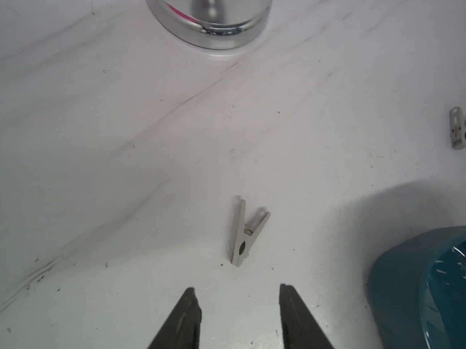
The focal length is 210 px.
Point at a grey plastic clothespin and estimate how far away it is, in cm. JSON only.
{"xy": [462, 127], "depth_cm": 28.2}
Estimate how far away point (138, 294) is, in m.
0.173
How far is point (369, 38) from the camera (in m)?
0.291
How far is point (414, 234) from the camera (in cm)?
24.0
